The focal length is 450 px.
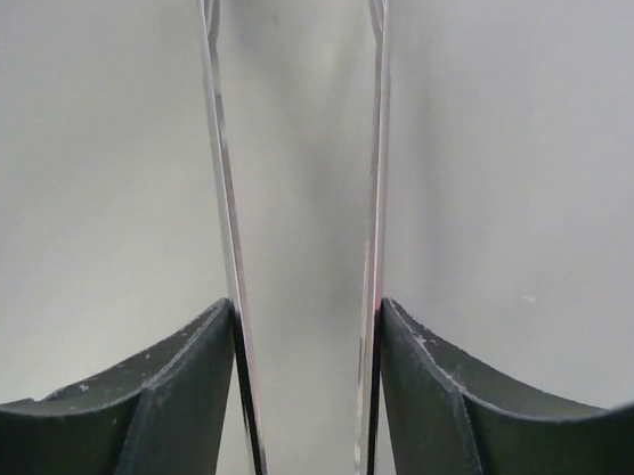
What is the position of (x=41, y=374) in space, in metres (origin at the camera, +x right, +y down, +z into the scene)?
(-0.130, 0.065, 0.207)

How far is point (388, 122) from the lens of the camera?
8.22 inches

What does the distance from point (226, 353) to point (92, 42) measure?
0.168 metres

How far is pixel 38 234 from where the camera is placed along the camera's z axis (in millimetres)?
207

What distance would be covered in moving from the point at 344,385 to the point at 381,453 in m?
0.037

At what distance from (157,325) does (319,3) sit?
0.168 m

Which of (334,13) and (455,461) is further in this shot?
(334,13)

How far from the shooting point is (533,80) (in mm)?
209

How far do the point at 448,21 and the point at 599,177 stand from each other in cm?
10.2

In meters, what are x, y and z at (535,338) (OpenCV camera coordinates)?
(0.103, 0.048, 0.209)

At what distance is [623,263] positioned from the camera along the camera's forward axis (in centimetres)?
20.9

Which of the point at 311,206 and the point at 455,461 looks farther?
the point at 311,206

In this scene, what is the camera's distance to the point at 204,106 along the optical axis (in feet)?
0.683

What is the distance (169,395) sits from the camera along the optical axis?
7.8 centimetres

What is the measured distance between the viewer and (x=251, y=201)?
20.8 centimetres

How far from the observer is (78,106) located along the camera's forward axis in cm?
20.8

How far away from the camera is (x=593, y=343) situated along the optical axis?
209 millimetres

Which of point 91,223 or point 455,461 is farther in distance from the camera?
point 91,223

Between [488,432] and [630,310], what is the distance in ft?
0.653

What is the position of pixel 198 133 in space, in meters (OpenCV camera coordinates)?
(-0.055, -0.048, 0.208)

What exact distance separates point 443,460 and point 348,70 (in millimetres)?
178
